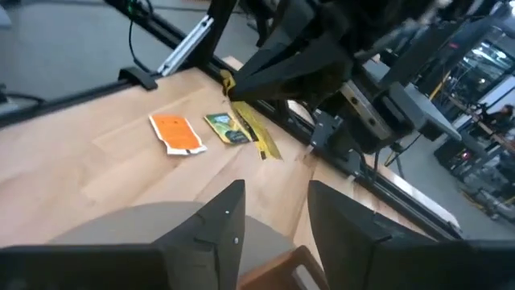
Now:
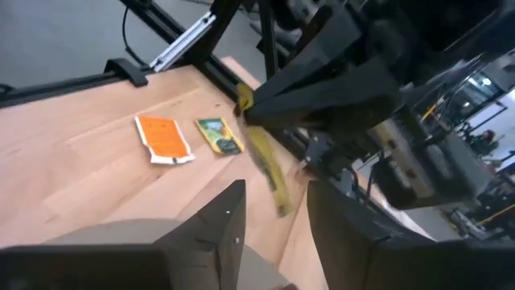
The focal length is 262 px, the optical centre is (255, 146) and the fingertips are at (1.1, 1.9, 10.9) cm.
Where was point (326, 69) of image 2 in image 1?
[291, 49]
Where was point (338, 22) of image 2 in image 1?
[295, 7]
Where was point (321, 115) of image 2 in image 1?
[296, 86]
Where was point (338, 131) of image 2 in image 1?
[312, 97]
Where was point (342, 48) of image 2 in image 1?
[301, 29]
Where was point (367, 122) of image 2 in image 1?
[330, 85]
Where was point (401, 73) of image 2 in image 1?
[353, 42]
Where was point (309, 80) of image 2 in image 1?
[278, 58]
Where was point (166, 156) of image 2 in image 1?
[180, 148]
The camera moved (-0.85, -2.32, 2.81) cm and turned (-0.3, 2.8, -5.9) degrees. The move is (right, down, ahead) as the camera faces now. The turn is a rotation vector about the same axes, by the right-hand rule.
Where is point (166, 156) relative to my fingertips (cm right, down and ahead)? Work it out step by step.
Same point in image 1: (180, 148)
Lens distortion: small
Corrected for the turn = (180, 148) rotated by (0.3, -2.8, 5.9) degrees = (166, 138)
Shift in y = 138 − 156 = -18 px
Pixels from centre = 138 − 146 = -8 px
Depth = (focal length × move down − pixels from centre × move ahead) / shift = (262 × (-2.32) − (-8) × 2.81) / (-18) = (-607.84 − (-22.48)) / (-18) = -585.36 / (-18) = 32.5 cm
Right of the camera = (x − centre x) × depth / focal length = (166 − 255) × 32.5 / 262 = -11.0 cm
Down from the camera = (y − centre y) × depth / focal length = (156 − 146) × 32.5 / 262 = 1.2 cm
From the fingertips = (right, down, depth) − fingertips = (-11.0, 1.2, 32.5) − (1.1, 1.9, 10.9) = (-12.1, -0.7, 21.6) cm
Is that point where the fingertips would close? no
